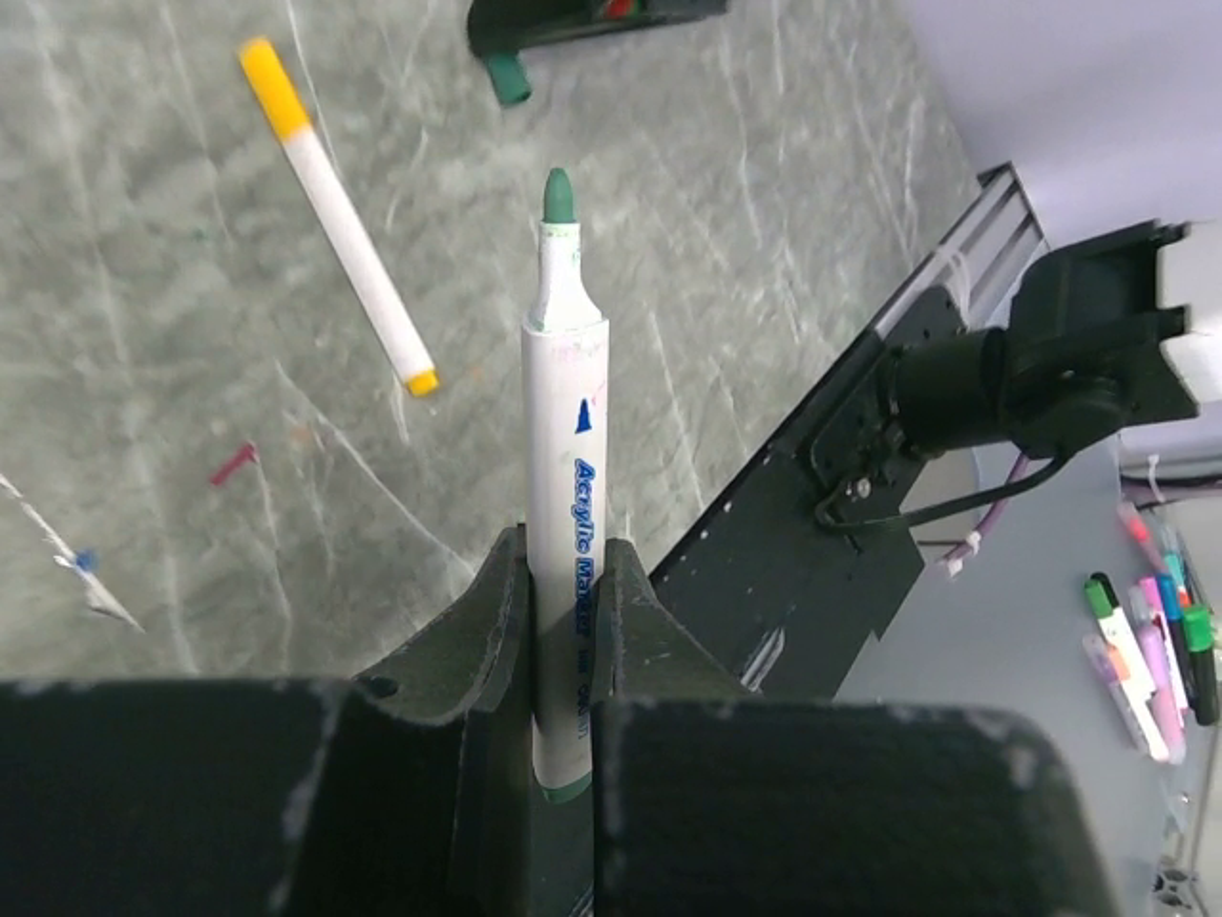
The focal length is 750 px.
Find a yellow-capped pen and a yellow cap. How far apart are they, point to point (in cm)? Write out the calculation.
Yellow-capped pen: pixel (277, 96), depth ≈ 23.9 cm
Yellow cap: pixel (260, 62), depth ≈ 23.8 cm
Gap across the image ≈ 1.2 cm
Depth gap = 23.9 − 23.8 = 0.1 cm
Distance = √(gap across the image² + depth gap²) = √(1.2² + 0.1²) = 1.2 cm
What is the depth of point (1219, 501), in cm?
71.6
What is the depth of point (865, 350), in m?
0.435
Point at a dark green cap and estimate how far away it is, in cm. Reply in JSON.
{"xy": [1198, 629], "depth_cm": 63.5}
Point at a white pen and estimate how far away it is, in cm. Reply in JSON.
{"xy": [566, 339], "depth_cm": 9.9}
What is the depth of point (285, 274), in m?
0.241
